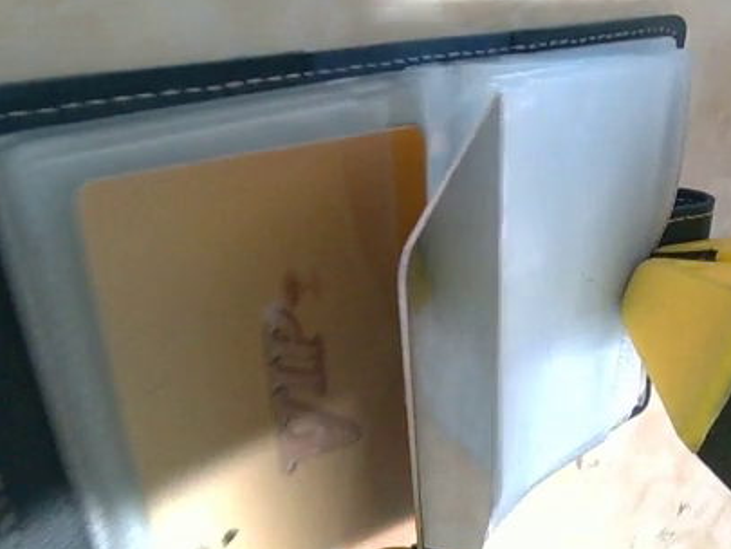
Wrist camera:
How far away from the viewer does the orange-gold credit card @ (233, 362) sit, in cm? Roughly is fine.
Close to 10 cm.
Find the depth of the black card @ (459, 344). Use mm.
Depth: 125 mm.
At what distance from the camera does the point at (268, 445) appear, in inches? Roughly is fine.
I'd say 4 in.
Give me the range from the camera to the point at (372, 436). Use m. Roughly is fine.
I'd say 0.12 m.
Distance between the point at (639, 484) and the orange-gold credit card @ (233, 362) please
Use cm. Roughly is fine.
Estimated: 16 cm.
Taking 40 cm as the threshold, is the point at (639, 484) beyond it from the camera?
no
